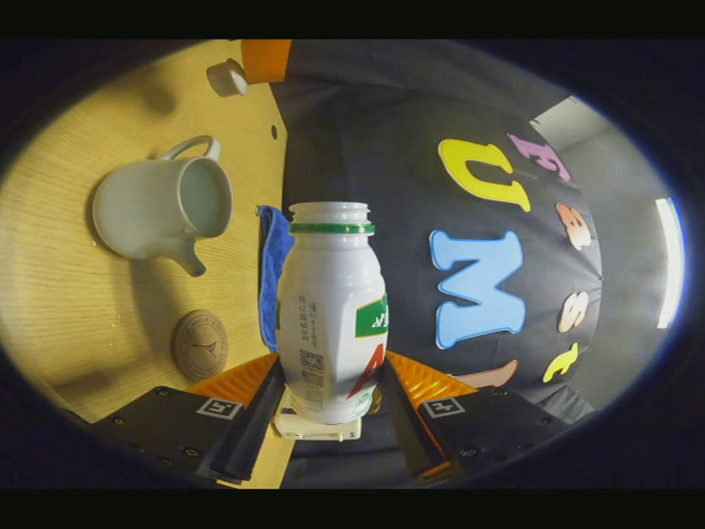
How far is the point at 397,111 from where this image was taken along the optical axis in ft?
2.179

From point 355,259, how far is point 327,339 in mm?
40

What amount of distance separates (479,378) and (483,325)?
157 millimetres

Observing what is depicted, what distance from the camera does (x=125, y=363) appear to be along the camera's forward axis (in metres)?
0.071

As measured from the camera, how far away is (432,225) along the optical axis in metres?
0.573

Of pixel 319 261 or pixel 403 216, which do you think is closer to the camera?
pixel 319 261

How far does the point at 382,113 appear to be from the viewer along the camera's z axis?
2.168 feet

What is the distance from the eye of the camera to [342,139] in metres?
0.627

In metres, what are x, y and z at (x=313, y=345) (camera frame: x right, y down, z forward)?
(-0.017, 0.040, 0.100)

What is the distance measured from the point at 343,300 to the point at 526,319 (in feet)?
2.221

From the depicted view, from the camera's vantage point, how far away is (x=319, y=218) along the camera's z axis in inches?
3.85

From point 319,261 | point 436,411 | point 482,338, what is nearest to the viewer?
point 436,411

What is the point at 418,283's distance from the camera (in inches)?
21.14

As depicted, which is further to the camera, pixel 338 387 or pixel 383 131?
pixel 383 131

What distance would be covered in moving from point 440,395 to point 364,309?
0.056m

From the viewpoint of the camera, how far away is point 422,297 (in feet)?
1.736

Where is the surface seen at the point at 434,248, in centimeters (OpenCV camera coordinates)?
(19.7, -4.6, 55.7)
